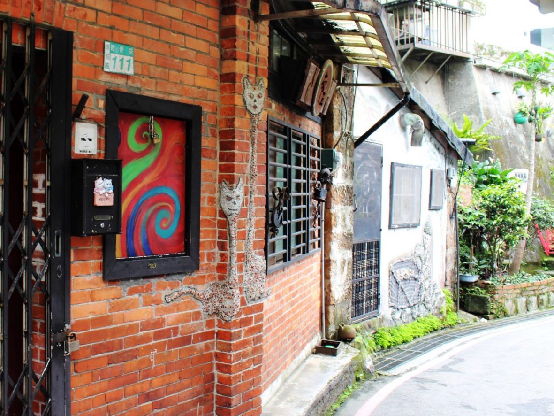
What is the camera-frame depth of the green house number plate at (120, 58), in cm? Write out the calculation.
Edges: (118, 43), (118, 73)
Physical size parallel to the image plane ≈ 19.6 cm
Apparent size = 73 - 43 = 30 px
Focal length ≈ 630 px
Depth = focal length * physical size / apparent size = 630 * 19.6 / 30 = 411.6 cm
